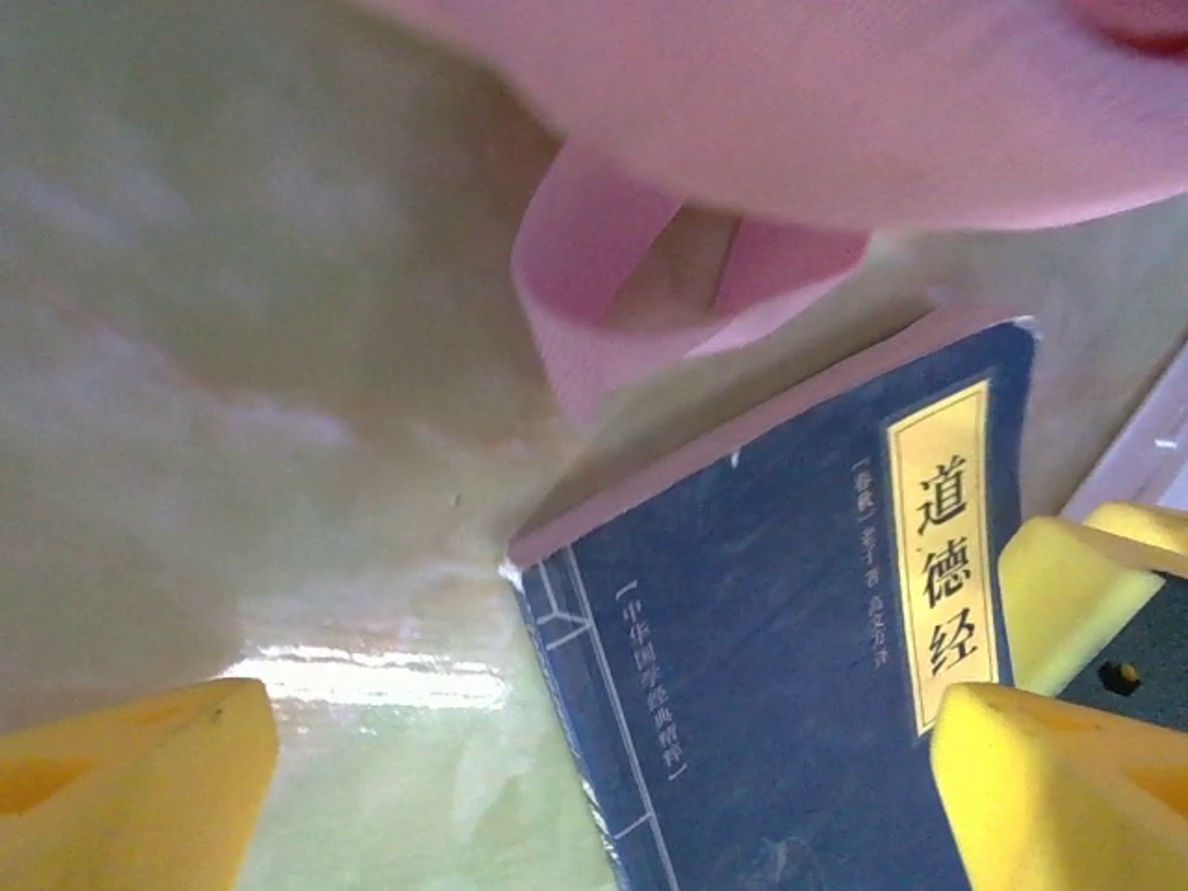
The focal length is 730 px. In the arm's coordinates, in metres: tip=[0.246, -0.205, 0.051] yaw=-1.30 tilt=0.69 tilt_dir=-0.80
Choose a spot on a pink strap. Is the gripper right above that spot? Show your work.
Pink strap: at (591, 223)
Spot straight below the gripper: (485, 589)
Error right in the picture ≈ 0.011 m
Error up in the picture ≈ 0.059 m
Picture right, in the arm's axes = (cos(yaw), sin(yaw)) = (cos(-1.30), sin(-1.30)) = (0.267, -0.964)
Picture up, in the arm's axes = (-sin(yaw), cos(yaw)) = (0.964, 0.267)
Move = error right * picture right + error up * picture up = 0.011 * (0.267, -0.964) + 0.059 * (0.964, 0.267) = (0.060, 0.005) m
New position = tip + move = (0.246, -0.205) + (0.060, 0.005) = (0.306, -0.200) m
Distance to move = sqrt(0.060^2 + 0.005^2) = 0.060 m
Lined up (within 0.02 m)? 0.060 >= 0.02, so no
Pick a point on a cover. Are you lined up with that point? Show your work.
Cover: at (756, 635)
Spot straight below the gripper: (485, 589)
Error right in the picture ≈ 0.057 m
Error up in the picture ≈ -0.020 m
Picture right, in the arm's axes = (cos(yaw), sin(yaw)) = (cos(-1.30), sin(-1.30)) = (0.267, -0.964)
Picture up, in the arm's axes = (-sin(yaw), cos(yaw)) = (0.964, 0.267)
Move = error right * picture right + error up * picture up = 0.057 * (0.267, -0.964) + (-0.020) * (0.964, 0.267) = (-0.004, -0.060) m
New position = tip + move = (0.246, -0.205) + (-0.004, -0.060) = (0.242, -0.265) m
Distance to move = sqrt((-0.004)^2 + (-0.060)^2) = 0.060 m
Lined up (within 0.02 m)? 0.060 >= 0.02, so no
